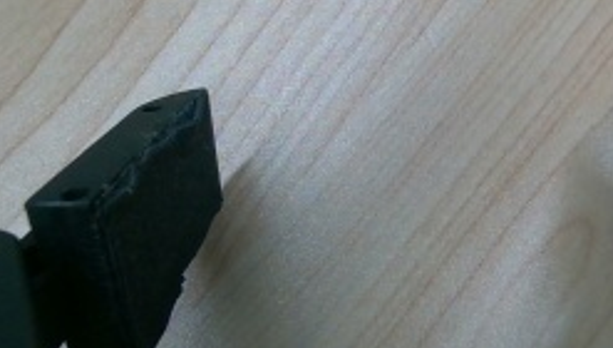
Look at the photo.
**Question:** Depth reading at the point at (249,58)?
a. 117 millimeters
b. 461 millimeters
c. 912 millimeters
d. 233 millimeters
**Answer:** a

**Question:** Could you estimate how much farther the point at (16,21) is from the camera than the point at (589,229)?
a. 69 millimeters
b. 16 millimeters
c. 33 millimeters
d. 141 millimeters
**Answer:** c

**Question:** What depth does the camera see the point at (430,45) at?
a. 113 millimeters
b. 68 millimeters
**Answer:** a

**Question:** Give an estimate of the distance between the point at (162,192) and the point at (440,237).
a. 32 millimeters
b. 50 millimeters
**Answer:** b

**Question:** Between the point at (249,58) and the point at (430,45), what's the distance?
a. 13 millimeters
b. 67 millimeters
c. 23 millimeters
d. 39 millimeters
**Answer:** d

